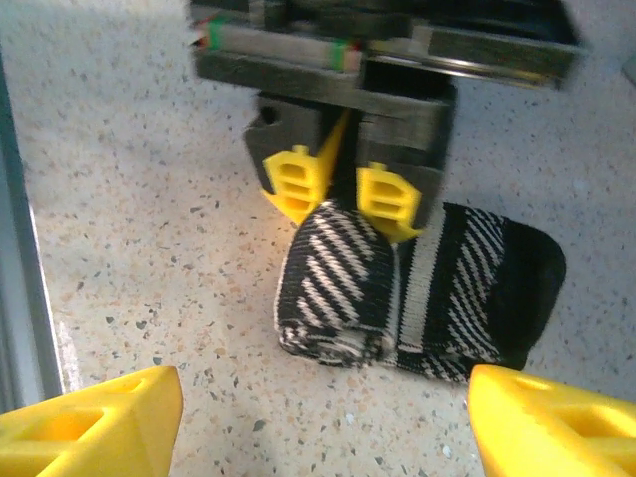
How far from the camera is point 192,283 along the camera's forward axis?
0.562 feet

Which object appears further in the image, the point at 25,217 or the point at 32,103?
the point at 32,103

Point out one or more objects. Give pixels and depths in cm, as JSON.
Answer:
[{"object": "black-and-white striped knit sock", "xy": [428, 288], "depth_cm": 17.3}]

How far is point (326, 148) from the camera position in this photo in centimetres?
12.5

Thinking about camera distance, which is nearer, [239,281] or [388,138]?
[388,138]

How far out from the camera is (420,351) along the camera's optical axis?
162 millimetres

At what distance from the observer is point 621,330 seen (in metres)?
0.19

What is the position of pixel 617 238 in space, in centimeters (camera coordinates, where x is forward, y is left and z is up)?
(21.9, -17.0, 0.0)

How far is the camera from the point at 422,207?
0.421 ft

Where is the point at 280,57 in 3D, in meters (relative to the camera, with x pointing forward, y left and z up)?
(0.099, 0.009, 0.046)

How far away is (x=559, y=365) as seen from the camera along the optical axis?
180 mm

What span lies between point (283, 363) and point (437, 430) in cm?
6.9

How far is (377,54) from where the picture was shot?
0.09 metres

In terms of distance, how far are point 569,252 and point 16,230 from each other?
271 millimetres

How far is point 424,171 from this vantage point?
0.11 metres

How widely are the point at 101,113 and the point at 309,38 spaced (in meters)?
0.16

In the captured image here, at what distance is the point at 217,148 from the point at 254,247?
2.37 inches

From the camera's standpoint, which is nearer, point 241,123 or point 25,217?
point 25,217
